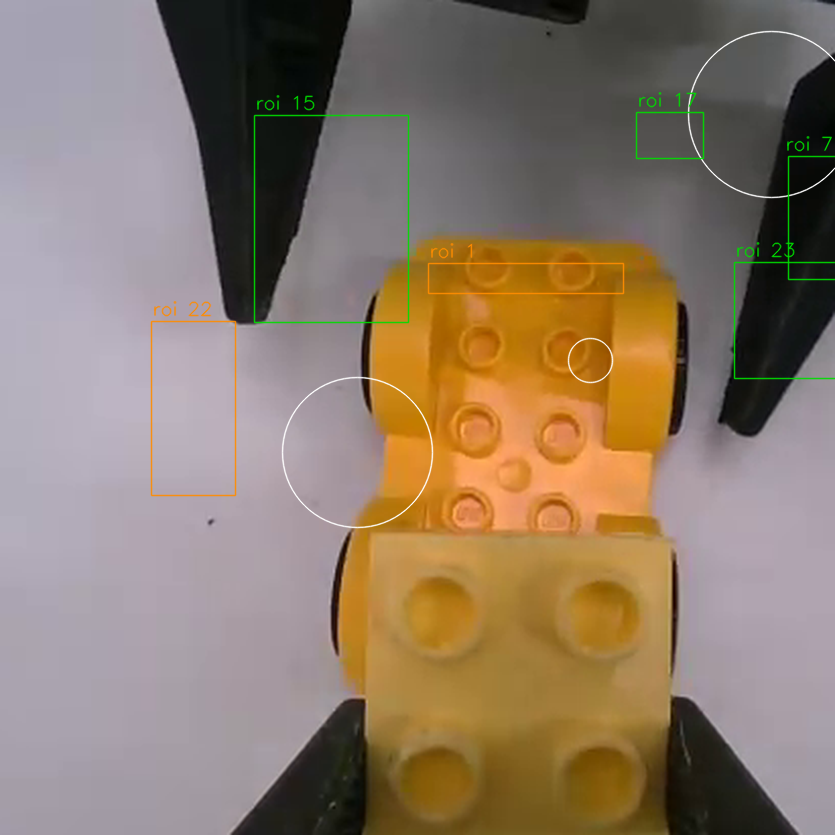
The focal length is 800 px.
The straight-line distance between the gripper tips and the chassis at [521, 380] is 75 mm.
